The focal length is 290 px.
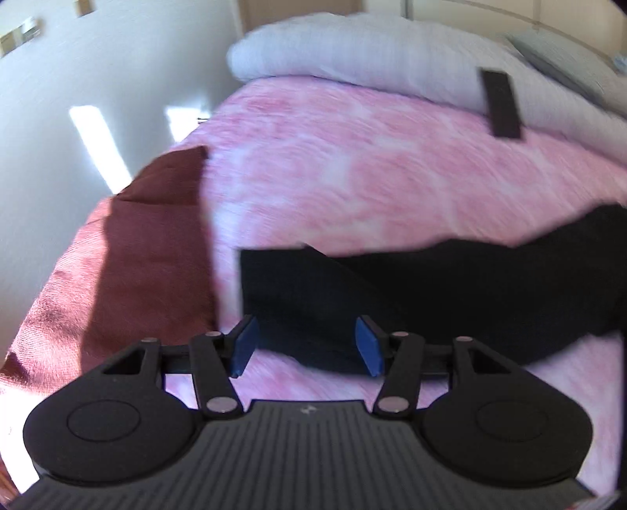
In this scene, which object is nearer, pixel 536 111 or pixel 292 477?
pixel 292 477

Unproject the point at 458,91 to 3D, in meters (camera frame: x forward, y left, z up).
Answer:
(0.477, -0.300, 0.343)

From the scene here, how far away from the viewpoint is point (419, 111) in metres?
0.513

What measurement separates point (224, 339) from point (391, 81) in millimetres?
640

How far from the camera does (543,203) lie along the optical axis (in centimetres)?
34.0

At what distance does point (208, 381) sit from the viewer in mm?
71

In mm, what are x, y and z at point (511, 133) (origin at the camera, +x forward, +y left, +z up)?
(436, -391, 245)

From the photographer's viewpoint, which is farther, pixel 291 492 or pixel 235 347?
pixel 235 347

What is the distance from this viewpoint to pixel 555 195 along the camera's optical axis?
1.137 ft

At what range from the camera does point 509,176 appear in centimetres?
38.1

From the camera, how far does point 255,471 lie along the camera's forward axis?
0.042 m

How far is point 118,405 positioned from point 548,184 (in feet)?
1.849

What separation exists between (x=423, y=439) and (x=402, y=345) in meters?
0.045

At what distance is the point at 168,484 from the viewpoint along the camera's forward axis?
3.6cm

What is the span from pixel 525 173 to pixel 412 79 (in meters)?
0.308

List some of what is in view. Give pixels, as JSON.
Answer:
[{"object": "dark red cloth", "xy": [137, 255]}]

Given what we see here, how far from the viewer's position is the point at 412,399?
64mm

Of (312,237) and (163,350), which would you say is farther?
(312,237)
